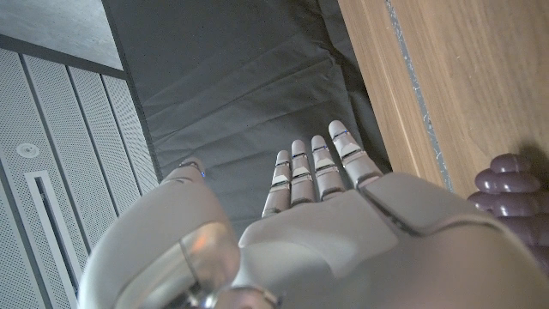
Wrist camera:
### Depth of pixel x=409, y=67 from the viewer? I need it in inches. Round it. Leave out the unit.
11

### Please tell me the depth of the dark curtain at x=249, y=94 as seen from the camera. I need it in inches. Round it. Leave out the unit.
25

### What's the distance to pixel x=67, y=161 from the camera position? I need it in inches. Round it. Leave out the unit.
44

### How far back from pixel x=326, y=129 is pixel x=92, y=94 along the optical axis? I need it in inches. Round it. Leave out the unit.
29

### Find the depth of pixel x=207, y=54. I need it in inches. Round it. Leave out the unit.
26

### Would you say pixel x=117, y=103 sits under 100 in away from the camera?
Yes

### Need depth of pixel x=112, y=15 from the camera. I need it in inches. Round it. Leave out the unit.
31

